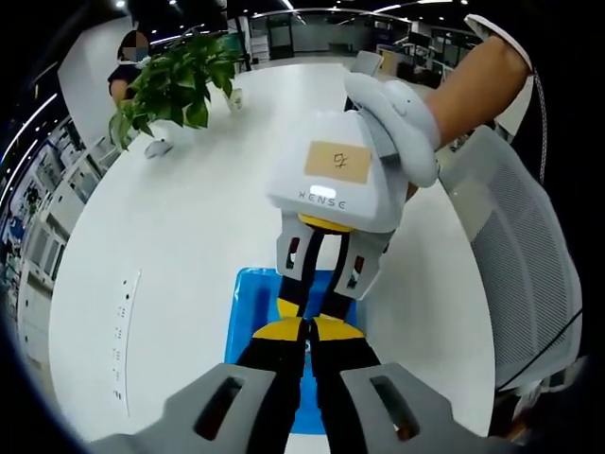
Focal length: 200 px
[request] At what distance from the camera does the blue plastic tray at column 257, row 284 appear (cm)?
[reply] About 21.9 cm from the camera.
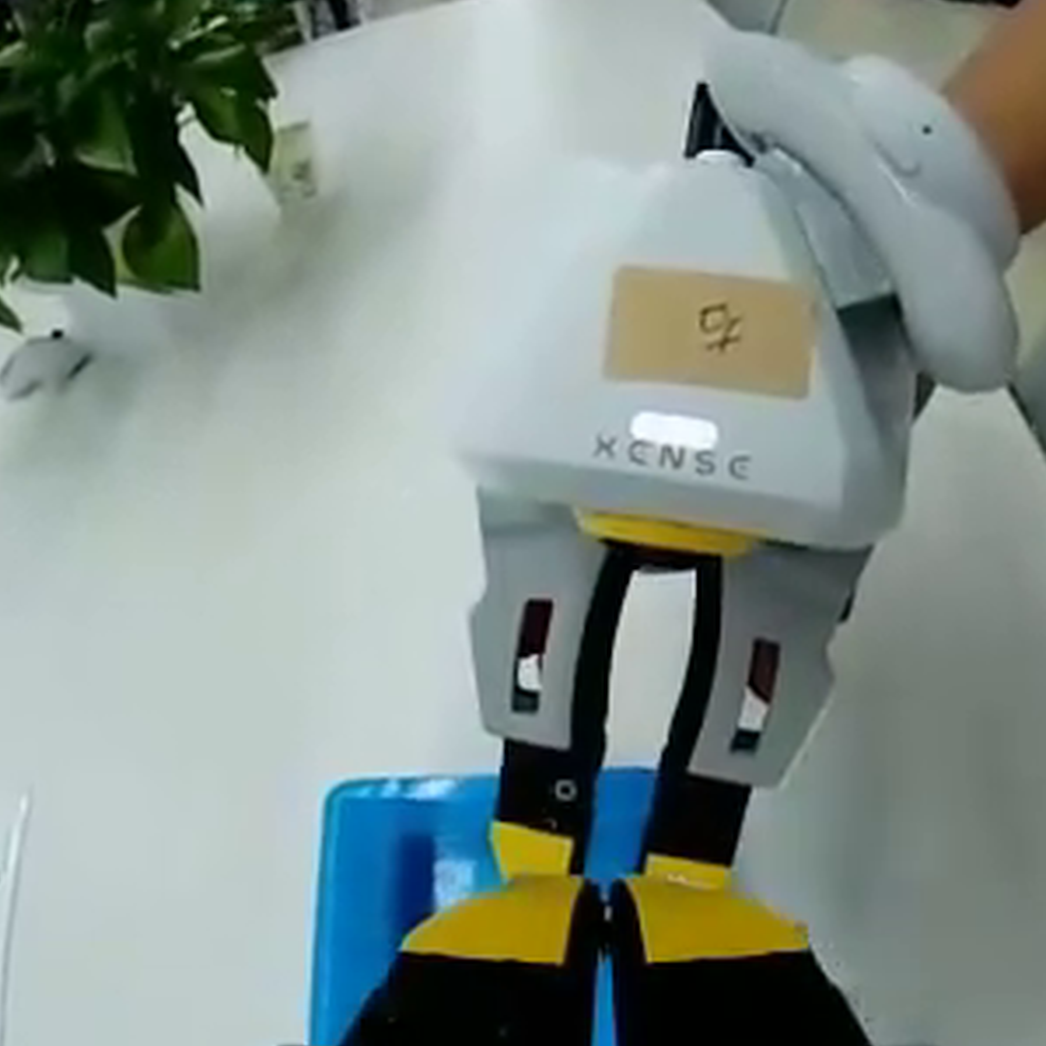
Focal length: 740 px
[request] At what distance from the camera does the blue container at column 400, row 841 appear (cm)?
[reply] About 26.7 cm from the camera.
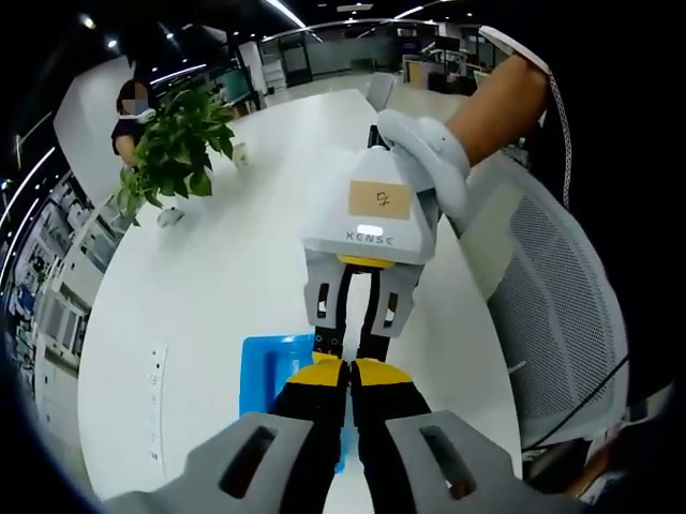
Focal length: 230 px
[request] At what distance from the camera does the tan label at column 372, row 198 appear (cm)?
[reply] About 9.0 cm from the camera.
